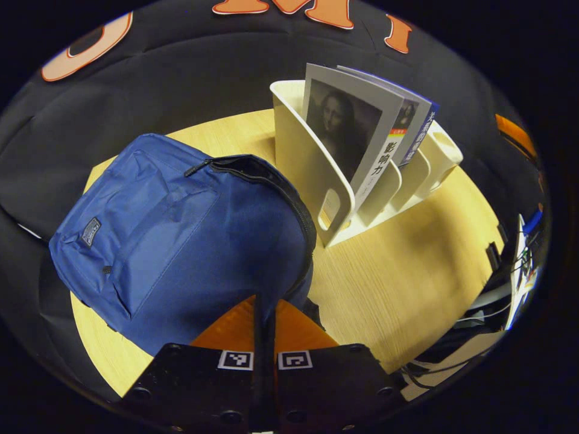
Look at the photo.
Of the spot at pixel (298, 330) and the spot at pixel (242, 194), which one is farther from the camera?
spot at pixel (242, 194)
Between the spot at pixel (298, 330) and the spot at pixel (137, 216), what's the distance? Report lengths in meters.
0.261
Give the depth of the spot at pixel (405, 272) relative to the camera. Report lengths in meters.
0.275
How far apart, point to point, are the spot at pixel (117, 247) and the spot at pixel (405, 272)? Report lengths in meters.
0.450
